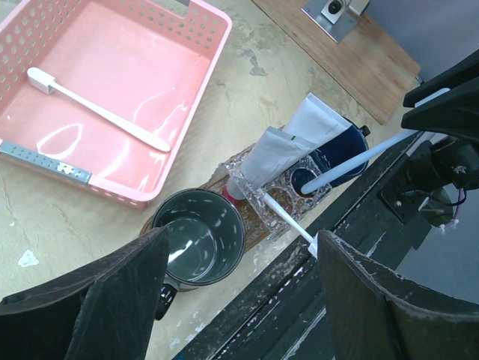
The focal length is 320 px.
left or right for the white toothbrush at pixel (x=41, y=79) left
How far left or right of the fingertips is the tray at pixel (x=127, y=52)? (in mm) 181 mm to the left
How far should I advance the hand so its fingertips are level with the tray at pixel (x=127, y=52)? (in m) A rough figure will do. 0.36 m
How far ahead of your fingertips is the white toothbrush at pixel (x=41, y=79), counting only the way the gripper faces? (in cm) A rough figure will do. 26 cm
